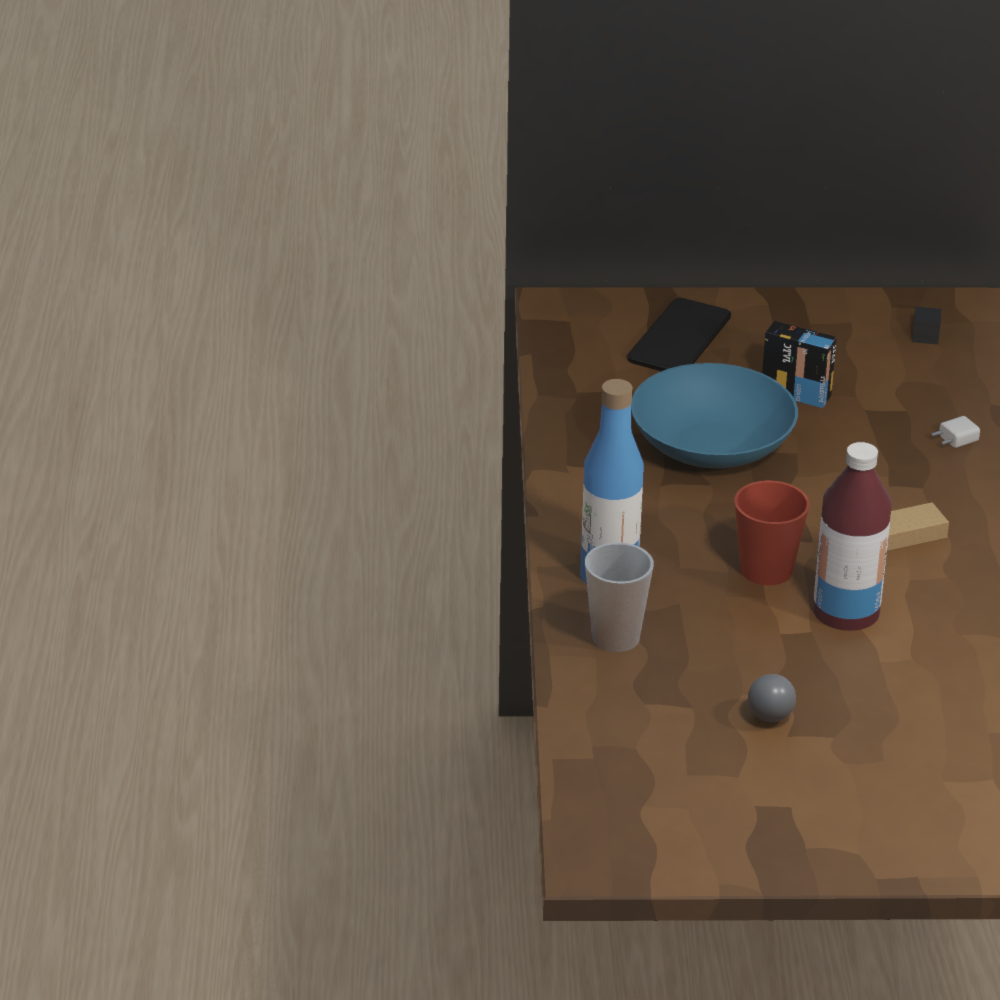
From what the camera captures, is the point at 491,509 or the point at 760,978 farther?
the point at 491,509

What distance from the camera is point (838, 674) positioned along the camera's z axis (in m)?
2.911

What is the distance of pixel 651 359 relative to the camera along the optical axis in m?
3.368

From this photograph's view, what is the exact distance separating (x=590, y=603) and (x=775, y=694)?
0.218 meters

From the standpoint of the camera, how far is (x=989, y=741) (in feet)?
9.284

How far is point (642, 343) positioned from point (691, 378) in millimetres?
128

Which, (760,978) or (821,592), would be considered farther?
(760,978)

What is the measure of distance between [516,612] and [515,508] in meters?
0.168

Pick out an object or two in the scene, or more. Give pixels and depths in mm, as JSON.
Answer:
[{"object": "box", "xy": [916, 526], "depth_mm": 3082}]

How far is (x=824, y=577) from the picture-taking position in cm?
295.0

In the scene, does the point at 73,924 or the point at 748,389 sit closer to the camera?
the point at 748,389

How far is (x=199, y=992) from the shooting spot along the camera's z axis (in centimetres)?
353.5

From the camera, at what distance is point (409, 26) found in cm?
568.1

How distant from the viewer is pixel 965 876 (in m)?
2.672

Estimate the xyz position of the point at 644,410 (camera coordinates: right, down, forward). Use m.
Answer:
(0.160, -0.099, 3.244)

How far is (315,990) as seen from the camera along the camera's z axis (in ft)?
11.614

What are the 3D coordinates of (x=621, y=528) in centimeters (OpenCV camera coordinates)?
(12.3, 2.9, 297.4)

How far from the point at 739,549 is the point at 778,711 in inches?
10.18
